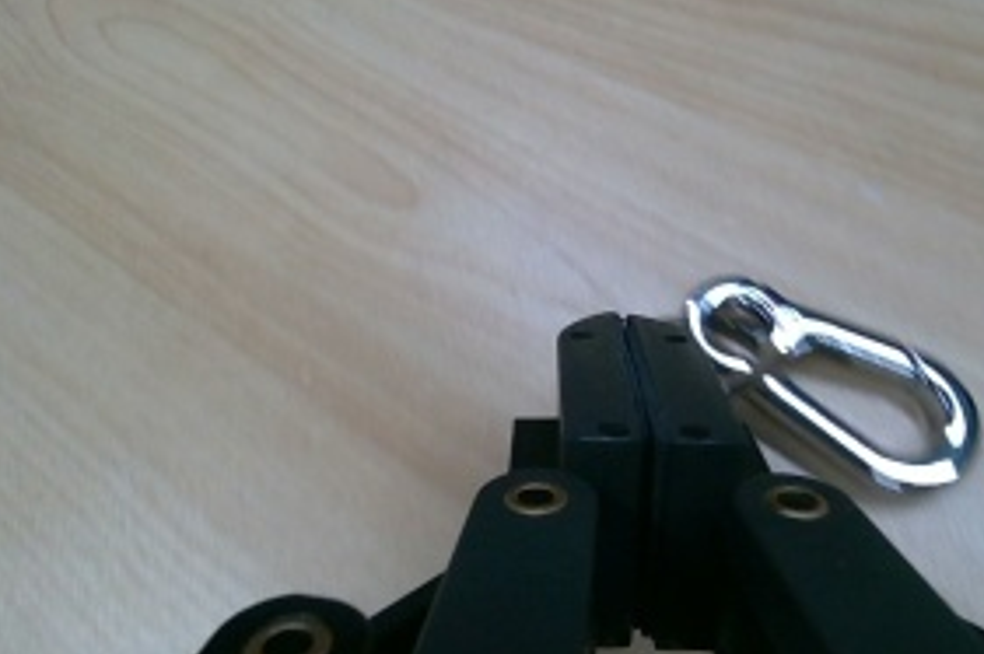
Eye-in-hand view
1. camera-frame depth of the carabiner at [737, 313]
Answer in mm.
131 mm
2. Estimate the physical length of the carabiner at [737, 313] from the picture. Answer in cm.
5.0 cm
